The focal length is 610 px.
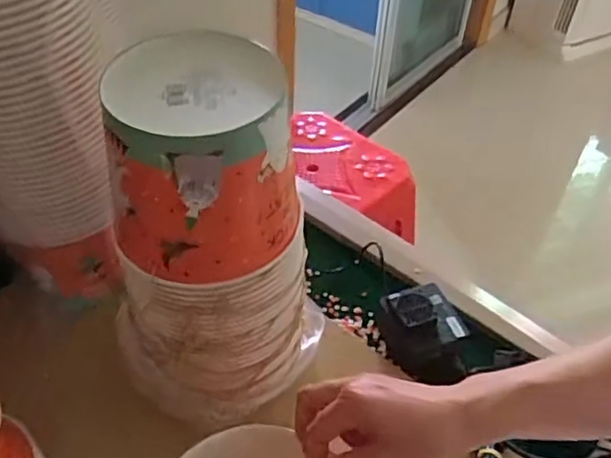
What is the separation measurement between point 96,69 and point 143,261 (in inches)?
6.57

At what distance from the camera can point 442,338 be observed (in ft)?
2.12

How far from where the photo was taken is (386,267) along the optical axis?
758mm

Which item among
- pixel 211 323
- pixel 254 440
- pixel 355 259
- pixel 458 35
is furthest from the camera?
pixel 458 35

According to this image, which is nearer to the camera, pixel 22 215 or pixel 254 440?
pixel 254 440

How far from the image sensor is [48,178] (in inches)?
21.17

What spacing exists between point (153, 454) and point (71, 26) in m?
0.43

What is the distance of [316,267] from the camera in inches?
29.50

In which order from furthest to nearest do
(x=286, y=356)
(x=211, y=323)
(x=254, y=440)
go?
(x=286, y=356) > (x=211, y=323) > (x=254, y=440)

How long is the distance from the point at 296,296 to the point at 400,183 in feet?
1.96

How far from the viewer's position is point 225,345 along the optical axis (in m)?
0.53

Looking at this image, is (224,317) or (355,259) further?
(355,259)

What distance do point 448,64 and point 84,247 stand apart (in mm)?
2332

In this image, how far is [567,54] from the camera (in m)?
2.63

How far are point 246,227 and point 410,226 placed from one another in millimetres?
740

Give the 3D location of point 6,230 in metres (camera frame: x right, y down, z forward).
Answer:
(-0.282, 0.002, 0.560)

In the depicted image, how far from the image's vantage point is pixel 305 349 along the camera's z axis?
630mm

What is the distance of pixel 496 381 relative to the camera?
414 mm

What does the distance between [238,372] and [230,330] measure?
0.07 metres

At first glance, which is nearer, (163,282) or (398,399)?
(398,399)

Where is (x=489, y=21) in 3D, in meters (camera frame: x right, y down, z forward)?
(0.779, -0.883, 2.611)

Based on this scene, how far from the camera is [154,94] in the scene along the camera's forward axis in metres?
0.42

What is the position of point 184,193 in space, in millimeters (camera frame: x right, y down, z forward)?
(-82, -24, 406)
